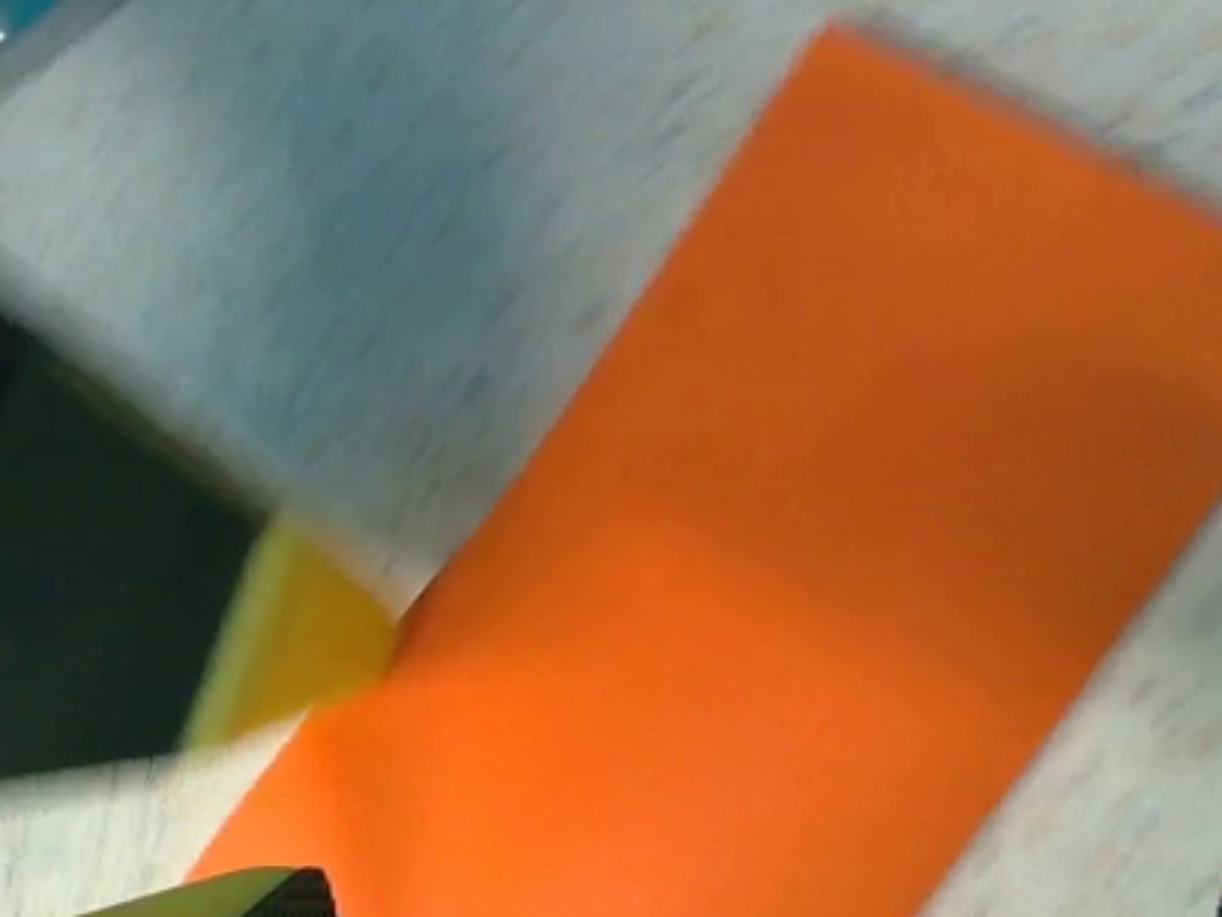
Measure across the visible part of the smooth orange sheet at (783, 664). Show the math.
Physical size ≈ 9.8 cm
Endpoints: (522, 474), (987, 812)
Size in pixels = sqrt((987 - 522)^2 + (812 - 474)^2) = 575 px
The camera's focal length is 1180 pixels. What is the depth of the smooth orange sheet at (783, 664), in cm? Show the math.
Depth = focal length * physical size / size in pixels = 1180 * 9.8 / 575 = 20.1 cm
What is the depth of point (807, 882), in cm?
18.4
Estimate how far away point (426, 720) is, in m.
0.205
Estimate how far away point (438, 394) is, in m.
0.224
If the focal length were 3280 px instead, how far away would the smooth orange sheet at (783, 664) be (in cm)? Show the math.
Depth = focal length * physical size / size in pixels = 3280 * 9.8 / 575 = 55.9 cm
